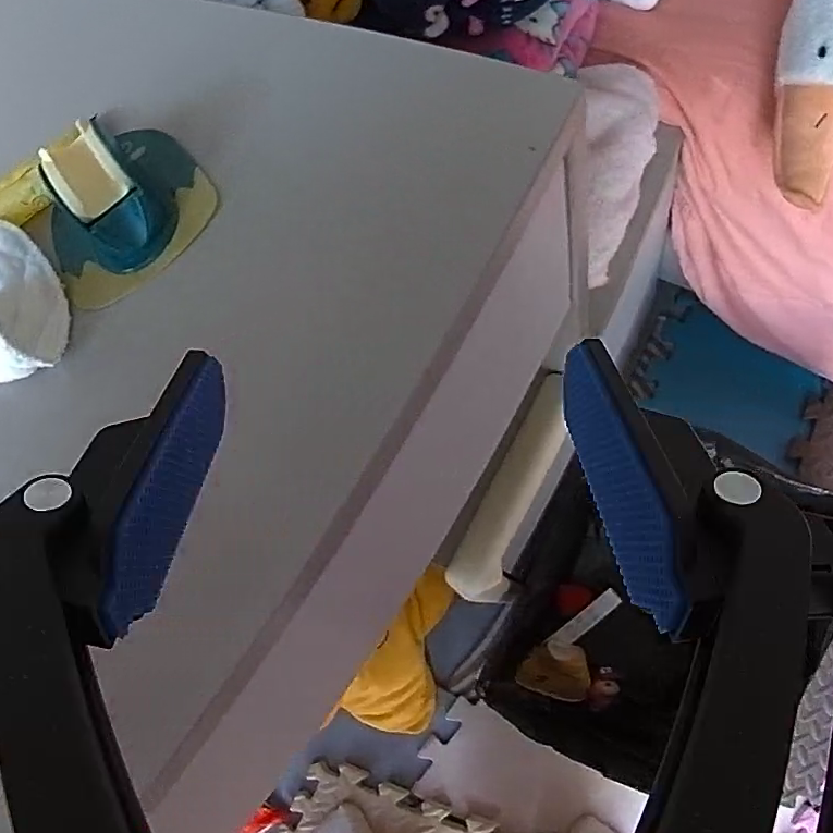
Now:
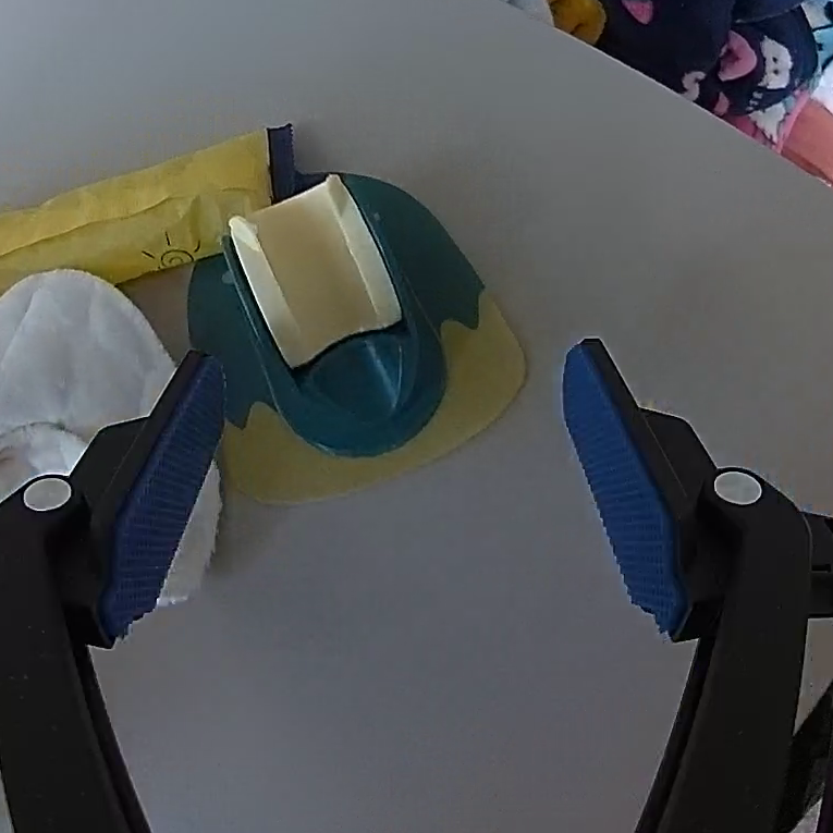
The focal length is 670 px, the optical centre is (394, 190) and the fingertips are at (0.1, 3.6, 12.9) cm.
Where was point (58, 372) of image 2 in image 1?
out of view
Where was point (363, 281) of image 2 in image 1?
[106, 170]
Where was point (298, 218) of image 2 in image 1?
[73, 149]
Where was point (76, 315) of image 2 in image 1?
out of view
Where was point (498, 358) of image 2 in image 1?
[203, 199]
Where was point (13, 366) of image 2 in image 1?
out of view
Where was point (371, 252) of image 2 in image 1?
[107, 155]
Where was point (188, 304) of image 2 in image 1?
[52, 224]
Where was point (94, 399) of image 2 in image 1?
out of view
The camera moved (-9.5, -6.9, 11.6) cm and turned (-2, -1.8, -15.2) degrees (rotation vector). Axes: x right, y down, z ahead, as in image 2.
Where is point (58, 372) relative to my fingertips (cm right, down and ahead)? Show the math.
In image 1: out of view, so can't triangulate
Depth by eye ≈ 14.6 cm
Right of the camera ≈ -8.3 cm
Down from the camera ≈ 4.5 cm
From the fingertips = (right, down, depth) - fingertips = (-8.3, 4.5, 14.6) - (0.1, 3.6, 12.9) = (-8.4, 0.9, 1.7) cm
Is that point where the fingertips would close? no
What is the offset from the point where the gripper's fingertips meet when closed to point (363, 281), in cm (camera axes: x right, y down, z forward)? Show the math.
In image 1: (106, 170)
Lens distortion: too large to triangulate
Depth by eye ≈ 13.9 cm
Right of the camera = (x - centre x) × depth / focal length = (363 - 394) × 13.9 / 670 = -0.6 cm
Down from the camera = (y - centre y) × depth / focal length = (281 - 190) × 13.9 / 670 = 1.9 cm
From the fingertips = (right, down, depth) - fingertips = (-0.6, 1.9, 13.9) - (0.1, 3.6, 12.9) = (-0.7, -1.7, 1.0) cm
Is that point where the fingertips would close? maybe
